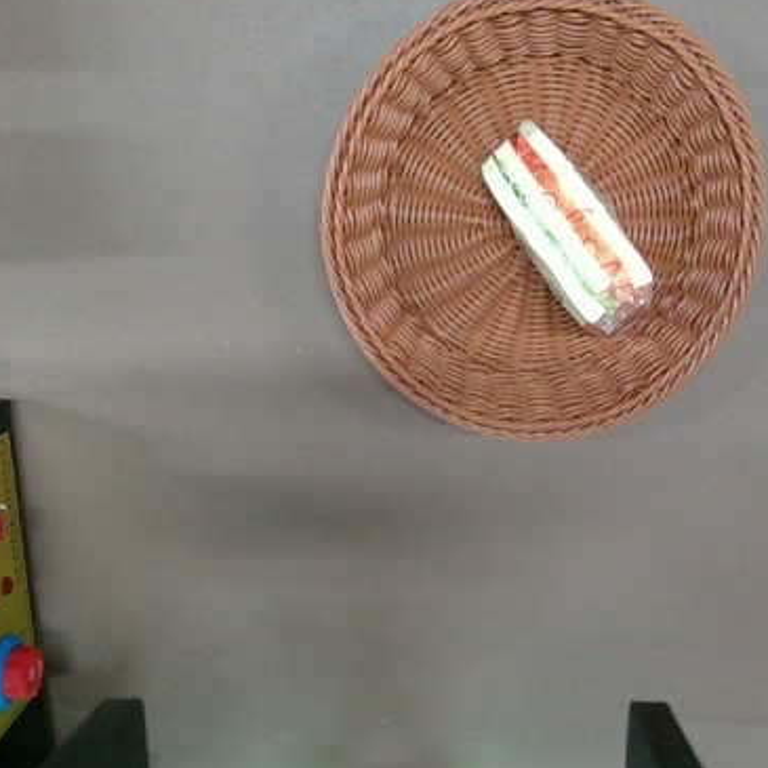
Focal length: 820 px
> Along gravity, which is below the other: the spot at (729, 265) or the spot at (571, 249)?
spot at (729, 265)
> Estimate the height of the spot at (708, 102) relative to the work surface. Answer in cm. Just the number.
4.9
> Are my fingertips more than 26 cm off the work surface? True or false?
True
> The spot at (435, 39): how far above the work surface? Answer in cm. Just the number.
4.7
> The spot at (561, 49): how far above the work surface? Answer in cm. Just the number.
1.7
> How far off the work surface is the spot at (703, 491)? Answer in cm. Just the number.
0.0
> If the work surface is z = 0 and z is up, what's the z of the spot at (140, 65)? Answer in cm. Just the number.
0.0
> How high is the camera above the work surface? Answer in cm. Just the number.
61.4
